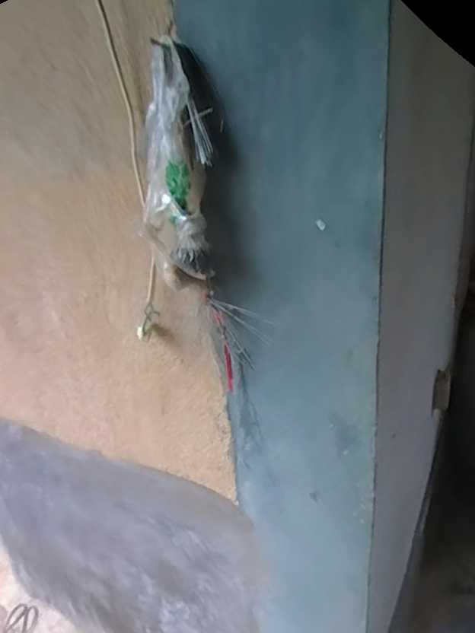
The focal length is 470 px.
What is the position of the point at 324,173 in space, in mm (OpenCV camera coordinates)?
(101, -166, 544)

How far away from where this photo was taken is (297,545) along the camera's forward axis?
0.857m

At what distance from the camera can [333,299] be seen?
1.997 ft

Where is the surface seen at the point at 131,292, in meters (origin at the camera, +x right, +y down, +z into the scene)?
(-0.178, -0.040, 0.784)

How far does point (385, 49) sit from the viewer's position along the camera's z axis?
459mm

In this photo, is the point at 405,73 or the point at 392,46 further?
the point at 405,73

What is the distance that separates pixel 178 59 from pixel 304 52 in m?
0.142

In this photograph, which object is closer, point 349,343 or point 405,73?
point 405,73

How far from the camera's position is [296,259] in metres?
0.604

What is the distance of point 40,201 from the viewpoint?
819 millimetres

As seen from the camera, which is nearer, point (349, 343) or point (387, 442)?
point (349, 343)

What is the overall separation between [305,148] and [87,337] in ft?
1.802

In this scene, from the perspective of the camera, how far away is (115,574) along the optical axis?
129.0 centimetres

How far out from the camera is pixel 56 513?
4.303 ft

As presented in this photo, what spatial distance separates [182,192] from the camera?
22.37 inches

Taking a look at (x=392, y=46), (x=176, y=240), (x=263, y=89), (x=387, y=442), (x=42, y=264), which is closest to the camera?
(x=392, y=46)

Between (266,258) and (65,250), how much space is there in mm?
394

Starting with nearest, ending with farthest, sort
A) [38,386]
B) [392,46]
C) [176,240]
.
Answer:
[392,46] < [176,240] < [38,386]

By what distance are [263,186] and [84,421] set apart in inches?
27.32

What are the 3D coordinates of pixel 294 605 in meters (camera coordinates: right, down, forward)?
(0.115, 0.580, 0.939)

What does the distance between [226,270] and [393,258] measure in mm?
223

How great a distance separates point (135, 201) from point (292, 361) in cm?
33.0

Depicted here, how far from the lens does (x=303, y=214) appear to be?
577 millimetres
